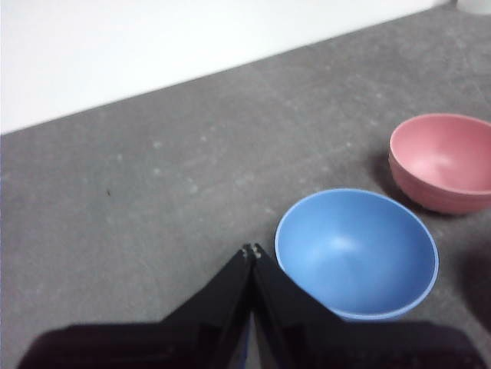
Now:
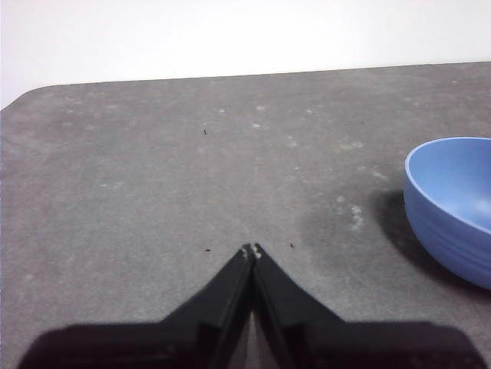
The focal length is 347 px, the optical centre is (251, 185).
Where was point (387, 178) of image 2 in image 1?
[275, 212]
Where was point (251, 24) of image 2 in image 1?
[125, 47]
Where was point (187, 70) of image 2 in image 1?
[72, 105]
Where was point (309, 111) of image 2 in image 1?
[204, 139]
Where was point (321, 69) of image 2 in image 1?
[208, 72]
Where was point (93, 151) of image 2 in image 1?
[2, 248]
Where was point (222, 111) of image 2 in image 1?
[120, 157]
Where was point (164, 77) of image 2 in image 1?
[49, 118]
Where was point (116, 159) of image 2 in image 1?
[29, 254]
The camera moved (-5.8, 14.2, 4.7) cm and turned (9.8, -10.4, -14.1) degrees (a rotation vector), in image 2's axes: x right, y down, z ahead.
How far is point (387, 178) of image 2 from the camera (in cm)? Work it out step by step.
In image 1: (275, 212)
Lens distortion: small
Corrected for the turn = (275, 212) rotated by (-9.8, 10.4, 14.1) degrees = (326, 288)
Shift in y = 288 − 178 = 110 px
Pixels from centre = 288 − 185 = 103 px
Depth = (focal length × move down − pixels from centre × move ahead) ÷ shift = (347 × 14.2 − 103 × 4.7) ÷ 110 = (4927.4 − 484.1) ÷ 110 = 4443.3 ÷ 110 = 40.4 cm
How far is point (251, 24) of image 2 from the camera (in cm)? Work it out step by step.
In image 1: (125, 47)
Lens distortion: small
Corrected for the turn = (125, 47) rotated by (-9.8, 10.4, 14.1) degrees = (223, 99)
Shift in y = 99 − 24 = 75 px
Pixels from centre = 99 − 185 = -86 px
Depth = (focal length × move down − pixels from centre × move ahead) ÷ shift = (347 × 14.2 − (-86) × 4.7) ÷ 75 = (4927.4 − (-404.2)) ÷ 75 = 5331.6 ÷ 75 = 71.1 cm
